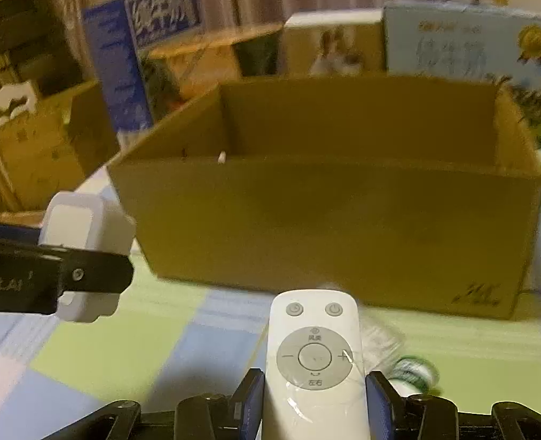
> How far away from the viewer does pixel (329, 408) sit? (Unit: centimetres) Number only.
12
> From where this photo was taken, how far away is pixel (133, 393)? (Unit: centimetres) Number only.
28
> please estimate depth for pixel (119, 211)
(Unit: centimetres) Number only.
19
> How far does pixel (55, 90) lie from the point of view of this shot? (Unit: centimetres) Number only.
172
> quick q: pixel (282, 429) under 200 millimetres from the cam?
Yes.
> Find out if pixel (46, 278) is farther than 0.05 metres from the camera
Yes.
